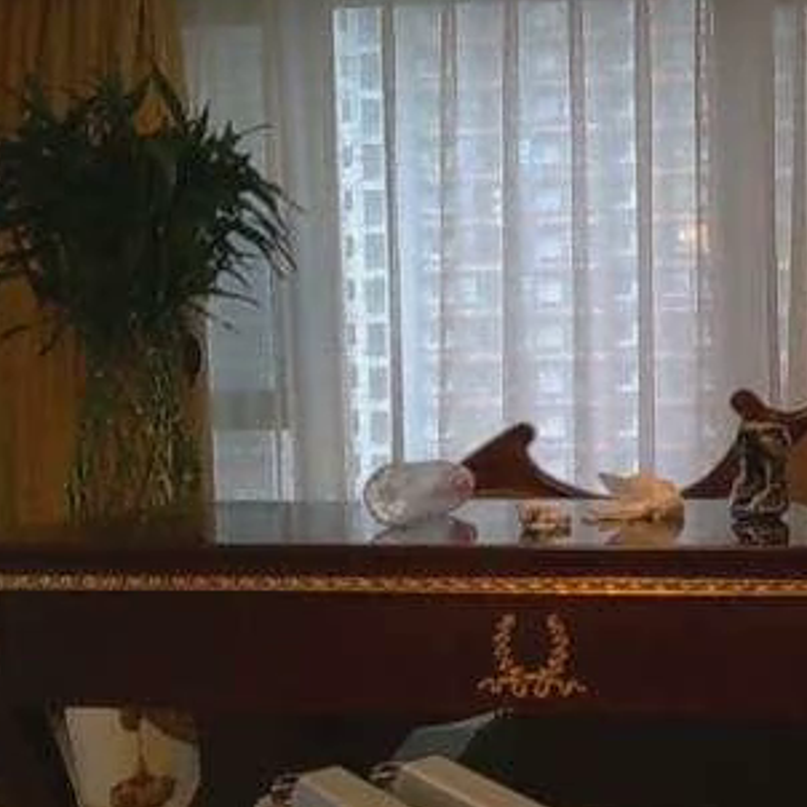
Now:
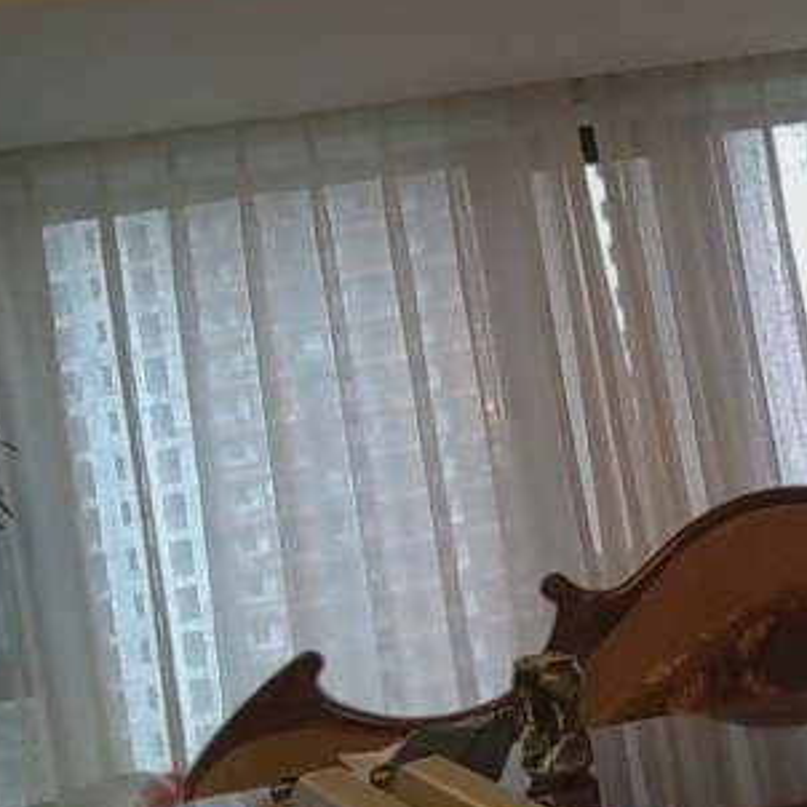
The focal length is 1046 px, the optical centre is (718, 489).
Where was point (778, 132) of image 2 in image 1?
out of view
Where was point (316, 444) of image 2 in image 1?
[545, 243]
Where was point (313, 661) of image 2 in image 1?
[526, 433]
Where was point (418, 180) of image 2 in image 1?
[668, 2]
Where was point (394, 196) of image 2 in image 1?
[644, 16]
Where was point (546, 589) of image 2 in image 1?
[735, 402]
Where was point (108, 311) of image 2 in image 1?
[381, 95]
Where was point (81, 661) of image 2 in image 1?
[329, 404]
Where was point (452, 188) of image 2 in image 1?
[699, 14]
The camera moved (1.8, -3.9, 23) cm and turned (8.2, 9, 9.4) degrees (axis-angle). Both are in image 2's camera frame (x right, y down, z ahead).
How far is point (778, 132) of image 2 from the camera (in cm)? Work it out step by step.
Match in image 1: out of view, so can't triangulate
Estimated depth ≈ 306.7 cm
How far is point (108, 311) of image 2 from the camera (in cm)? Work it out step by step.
Match in image 1: (381, 95)
Lens distortion: too large to triangulate
Estimated depth ≈ 282.1 cm
